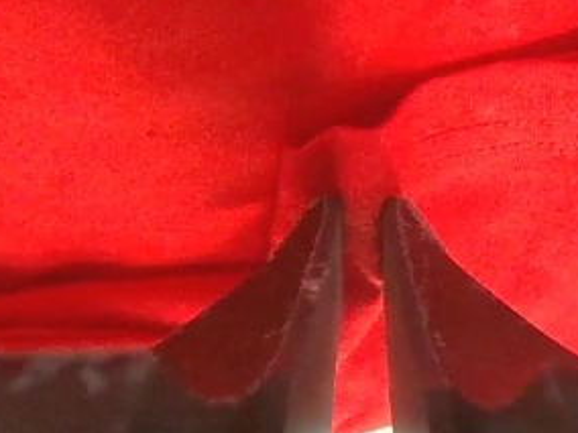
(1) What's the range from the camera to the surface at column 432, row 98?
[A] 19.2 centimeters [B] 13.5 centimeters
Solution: B
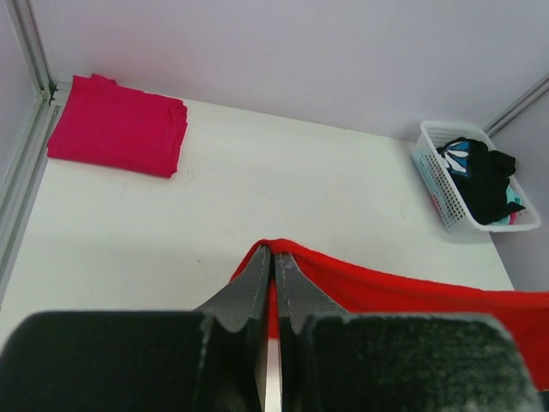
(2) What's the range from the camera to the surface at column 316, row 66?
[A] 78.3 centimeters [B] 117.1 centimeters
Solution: A
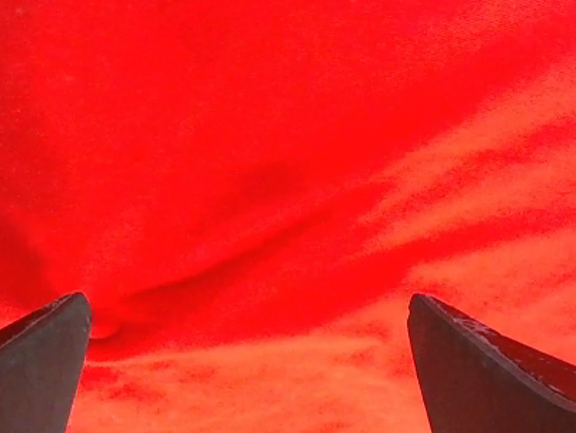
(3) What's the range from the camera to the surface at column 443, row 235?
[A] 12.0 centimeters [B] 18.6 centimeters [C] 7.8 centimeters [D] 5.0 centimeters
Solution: B
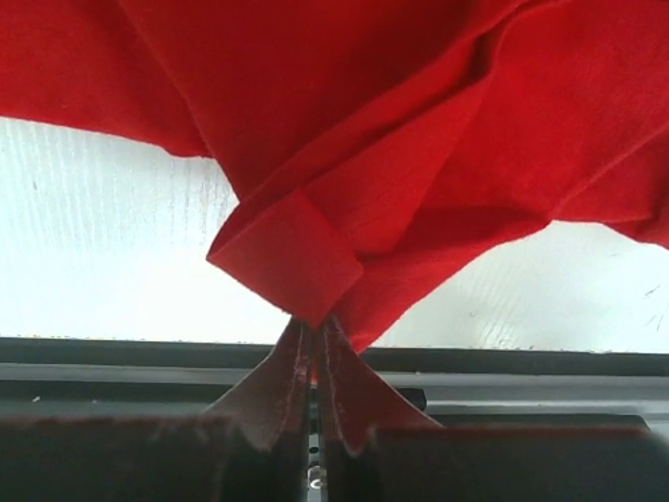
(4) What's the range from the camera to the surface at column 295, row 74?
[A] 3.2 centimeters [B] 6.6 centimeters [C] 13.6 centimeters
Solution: C
